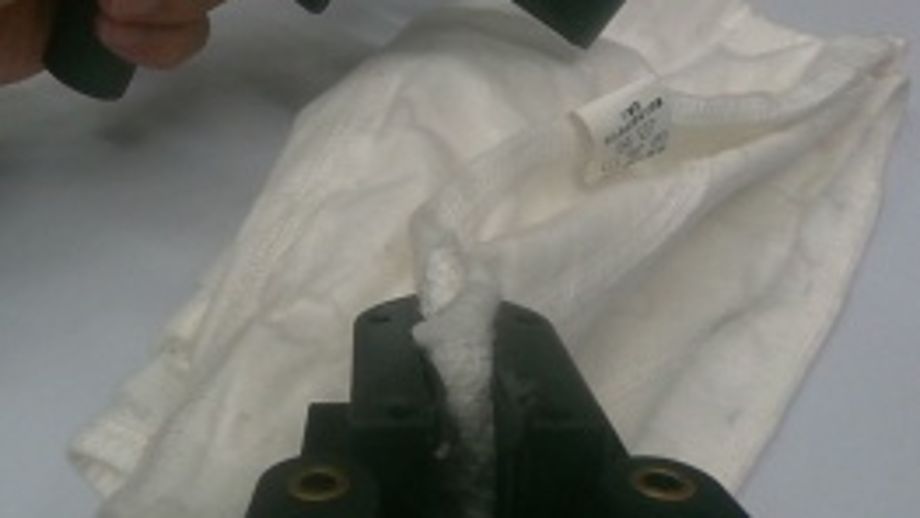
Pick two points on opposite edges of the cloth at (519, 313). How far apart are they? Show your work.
Actual span ≈ 12.7 cm
Edge pixels: (285, 150), (744, 470)
Span in the image = √((744 - 285)² + (470 - 150)²) = 560 px
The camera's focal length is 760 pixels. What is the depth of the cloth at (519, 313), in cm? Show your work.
Depth = focal length · actual span / span in the image = 760 · 12.7 / 560 = 17.2 cm
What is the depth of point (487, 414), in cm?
9.1
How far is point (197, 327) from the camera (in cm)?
17.7
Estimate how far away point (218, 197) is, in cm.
22.9
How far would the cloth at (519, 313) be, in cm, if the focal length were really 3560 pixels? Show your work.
Depth = focal length · actual span / span in the image = 3560 · 12.7 / 560 = 80.7 cm
